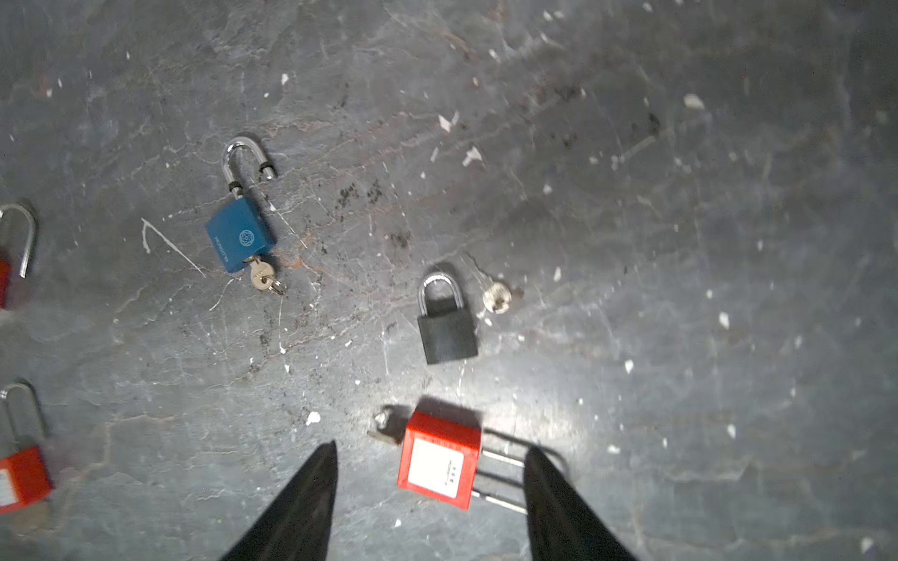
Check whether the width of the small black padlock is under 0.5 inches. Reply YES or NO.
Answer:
NO
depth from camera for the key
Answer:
Looks like 8.5 inches.
